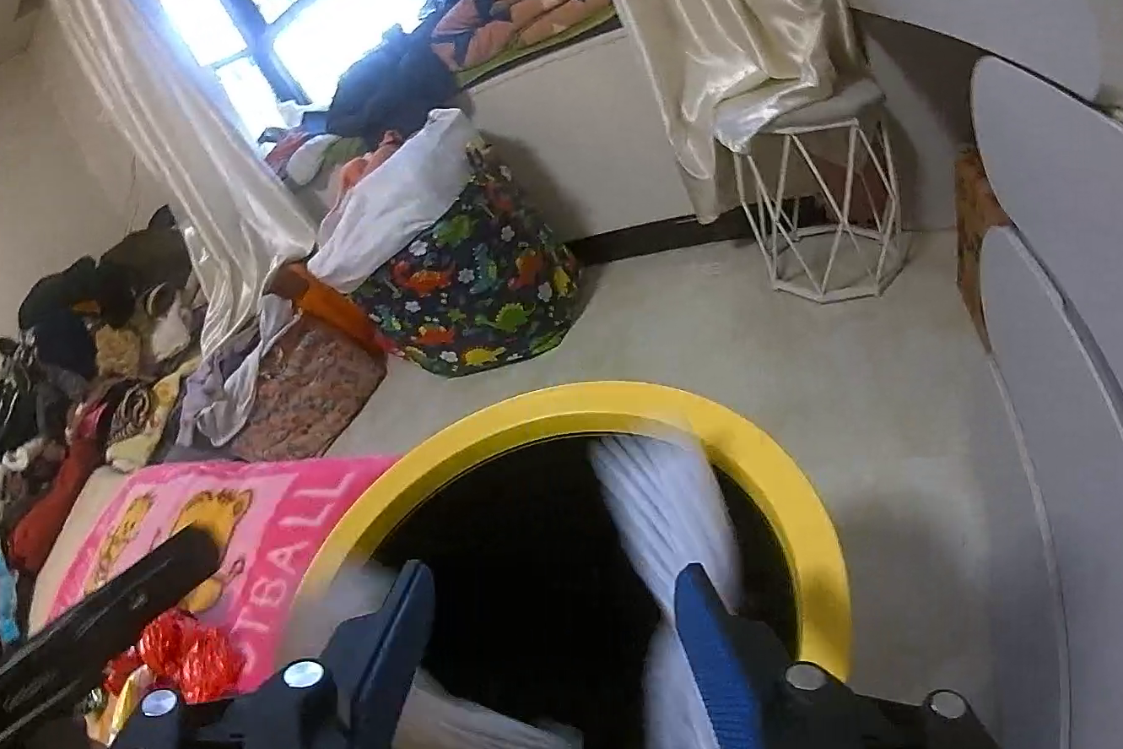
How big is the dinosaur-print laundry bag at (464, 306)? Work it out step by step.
True size ≈ 50.4 cm
Endpoints: (417, 363), (540, 215)
Size in pixels = sqrt((540 - 417)^2 + (363 - 215)^2) = 192 px
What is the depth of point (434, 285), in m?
1.110
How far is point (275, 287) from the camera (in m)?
1.472
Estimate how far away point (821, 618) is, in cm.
15.1
